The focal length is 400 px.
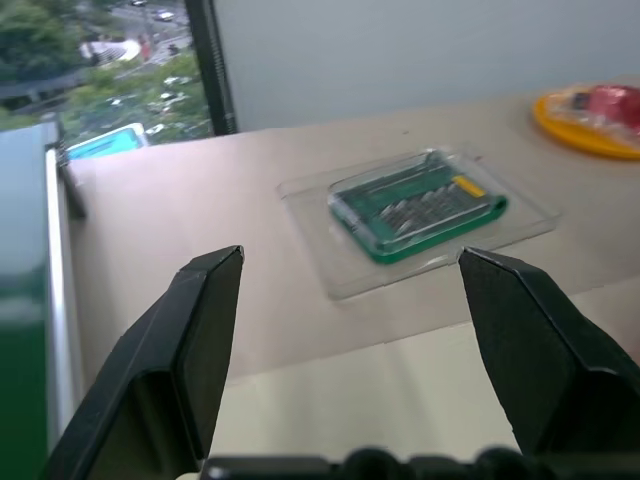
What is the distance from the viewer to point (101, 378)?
60 mm

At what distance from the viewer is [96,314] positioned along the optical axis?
32.3 cm

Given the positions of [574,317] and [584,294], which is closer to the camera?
[574,317]

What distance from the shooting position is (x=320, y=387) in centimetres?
26.9

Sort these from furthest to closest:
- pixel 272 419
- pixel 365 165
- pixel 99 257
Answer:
pixel 365 165 > pixel 99 257 > pixel 272 419

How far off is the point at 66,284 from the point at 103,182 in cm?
26.0

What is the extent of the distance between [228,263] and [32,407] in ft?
0.562

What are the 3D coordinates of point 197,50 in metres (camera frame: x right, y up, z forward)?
(-0.202, 0.315, 0.643)

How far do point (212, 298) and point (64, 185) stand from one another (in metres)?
0.386

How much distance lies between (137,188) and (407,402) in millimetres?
381

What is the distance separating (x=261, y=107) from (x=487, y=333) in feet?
2.275

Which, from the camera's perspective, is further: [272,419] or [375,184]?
[375,184]

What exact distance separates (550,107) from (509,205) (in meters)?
0.216

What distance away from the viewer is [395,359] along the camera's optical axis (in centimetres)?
28.2

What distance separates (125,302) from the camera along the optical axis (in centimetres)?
33.1

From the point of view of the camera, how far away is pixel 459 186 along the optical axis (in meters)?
0.388

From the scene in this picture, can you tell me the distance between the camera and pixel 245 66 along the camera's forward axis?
0.666 m

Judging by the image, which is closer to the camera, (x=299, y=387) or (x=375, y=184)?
(x=299, y=387)

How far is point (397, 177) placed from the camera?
414 millimetres

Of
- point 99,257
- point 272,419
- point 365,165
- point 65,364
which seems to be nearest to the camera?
point 65,364

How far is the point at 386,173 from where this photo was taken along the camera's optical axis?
1.388ft

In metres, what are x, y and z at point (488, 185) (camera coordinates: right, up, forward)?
(0.185, 0.062, 0.434)

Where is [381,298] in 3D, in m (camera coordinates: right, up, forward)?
(0.050, -0.047, 0.325)
